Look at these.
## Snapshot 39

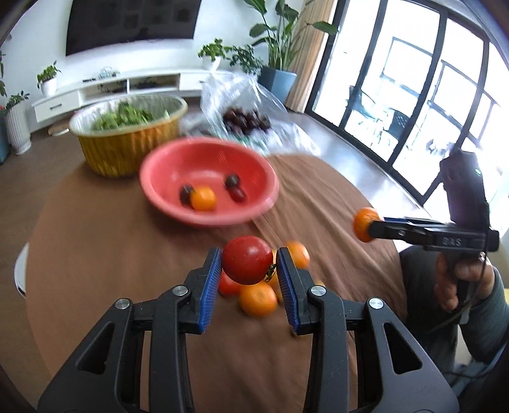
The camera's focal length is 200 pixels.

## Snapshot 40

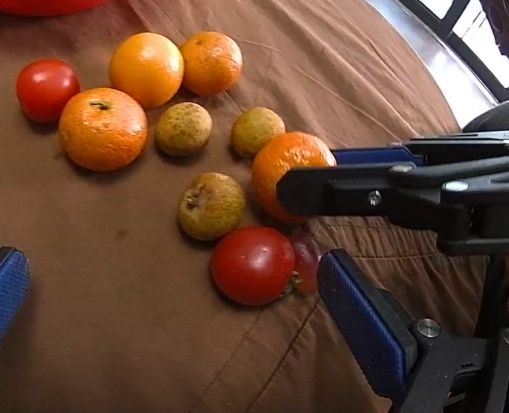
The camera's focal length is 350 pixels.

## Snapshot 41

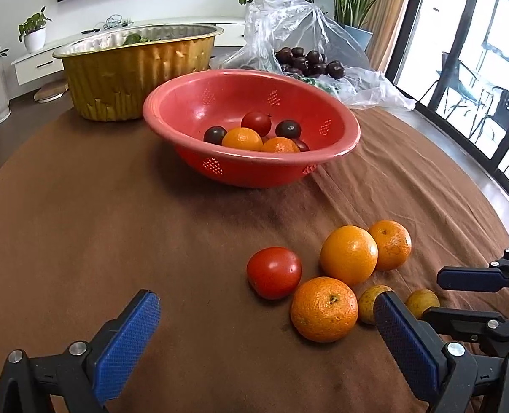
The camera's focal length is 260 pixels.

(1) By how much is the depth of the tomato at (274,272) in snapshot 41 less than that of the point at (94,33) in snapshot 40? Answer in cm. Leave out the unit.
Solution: 4.7
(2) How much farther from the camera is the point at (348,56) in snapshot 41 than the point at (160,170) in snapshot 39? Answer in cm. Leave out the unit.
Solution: 10.8
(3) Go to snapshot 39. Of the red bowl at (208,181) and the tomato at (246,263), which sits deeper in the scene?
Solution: red bowl
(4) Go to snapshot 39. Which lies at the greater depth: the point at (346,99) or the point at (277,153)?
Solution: point at (346,99)
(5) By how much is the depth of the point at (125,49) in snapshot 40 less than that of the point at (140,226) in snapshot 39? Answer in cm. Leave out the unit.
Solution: 9.3
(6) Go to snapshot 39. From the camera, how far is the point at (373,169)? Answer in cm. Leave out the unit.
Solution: 170.6
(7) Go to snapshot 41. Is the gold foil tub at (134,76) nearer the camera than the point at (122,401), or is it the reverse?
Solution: point at (122,401)
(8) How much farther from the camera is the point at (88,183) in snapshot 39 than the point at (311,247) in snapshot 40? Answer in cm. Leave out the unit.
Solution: 11.8
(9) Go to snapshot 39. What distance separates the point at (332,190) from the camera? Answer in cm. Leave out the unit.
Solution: 40.2
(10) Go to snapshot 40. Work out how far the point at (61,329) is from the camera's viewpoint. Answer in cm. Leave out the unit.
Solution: 11.1
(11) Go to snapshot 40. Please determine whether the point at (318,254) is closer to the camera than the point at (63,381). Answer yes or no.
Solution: No.
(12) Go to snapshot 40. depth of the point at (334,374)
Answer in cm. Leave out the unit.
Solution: 14.2
